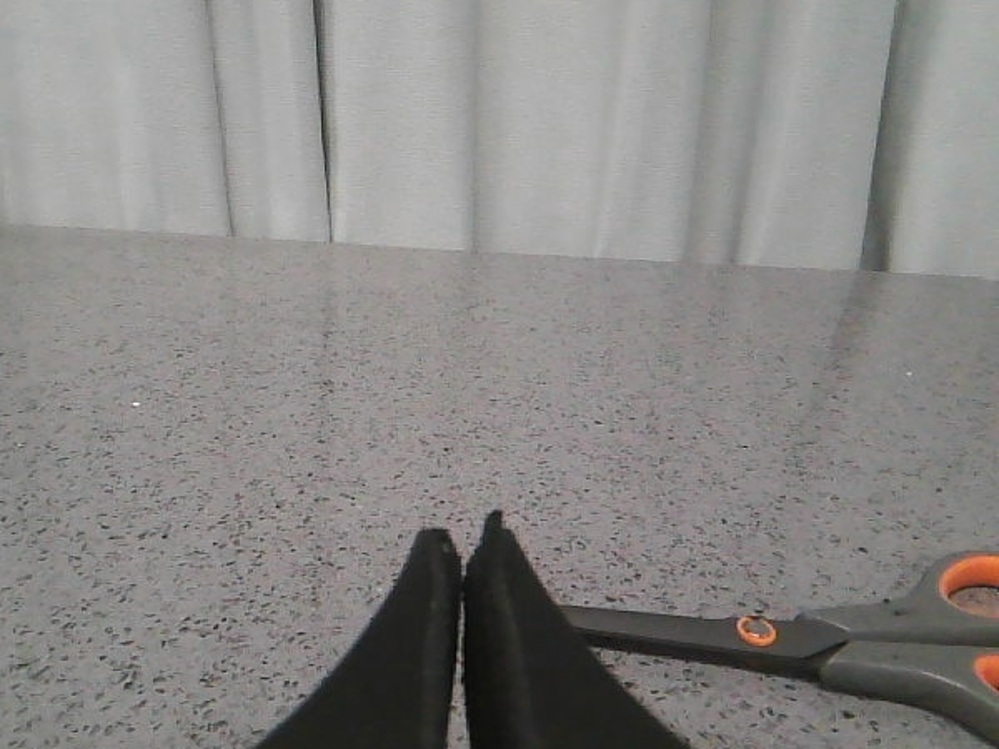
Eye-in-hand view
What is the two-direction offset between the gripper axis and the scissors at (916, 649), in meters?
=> Move the gripper 0.124 meters to the right and 0.083 meters down.
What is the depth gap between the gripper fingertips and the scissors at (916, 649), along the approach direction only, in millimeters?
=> Approximately 85 millimeters.
